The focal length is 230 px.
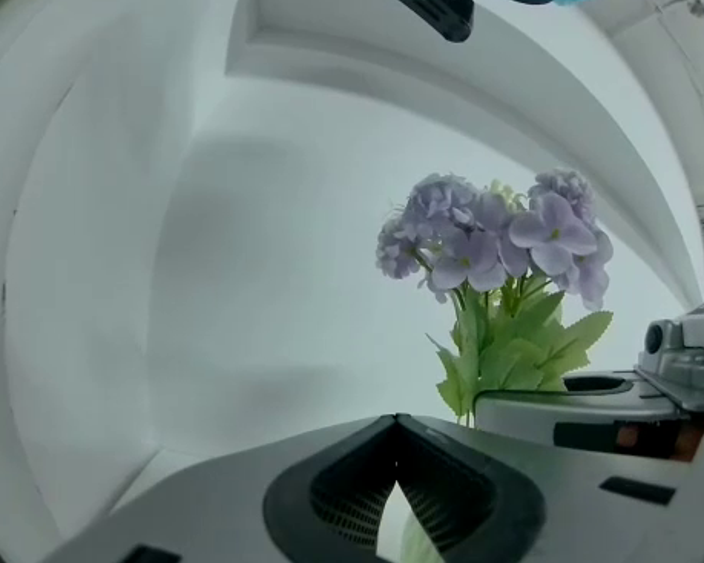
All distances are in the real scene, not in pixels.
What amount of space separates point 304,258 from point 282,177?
0.104m

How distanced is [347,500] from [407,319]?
244 mm

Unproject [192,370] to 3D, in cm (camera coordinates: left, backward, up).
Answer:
(19.4, -24.3, -10.0)

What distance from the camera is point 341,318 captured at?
0.277m

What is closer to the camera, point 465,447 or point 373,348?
point 465,447

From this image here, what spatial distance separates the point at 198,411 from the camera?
241mm

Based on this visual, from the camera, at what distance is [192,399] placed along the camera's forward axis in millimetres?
240

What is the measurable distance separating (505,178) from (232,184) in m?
0.419

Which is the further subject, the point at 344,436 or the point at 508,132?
the point at 508,132

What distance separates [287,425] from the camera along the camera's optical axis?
0.259 metres

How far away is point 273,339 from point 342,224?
6.26 inches

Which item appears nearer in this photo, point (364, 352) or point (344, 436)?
point (344, 436)

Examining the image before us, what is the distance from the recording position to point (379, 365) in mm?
281

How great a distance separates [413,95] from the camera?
280 millimetres

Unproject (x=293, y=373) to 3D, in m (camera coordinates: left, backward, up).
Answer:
(0.072, -0.265, -0.109)

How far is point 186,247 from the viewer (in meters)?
0.248

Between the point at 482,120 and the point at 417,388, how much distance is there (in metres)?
0.411

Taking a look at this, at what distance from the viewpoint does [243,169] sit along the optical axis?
0.265 metres

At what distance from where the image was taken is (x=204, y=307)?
0.818 ft

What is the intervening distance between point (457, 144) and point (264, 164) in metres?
0.288

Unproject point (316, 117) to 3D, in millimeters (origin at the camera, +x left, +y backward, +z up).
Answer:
(52, -285, 221)
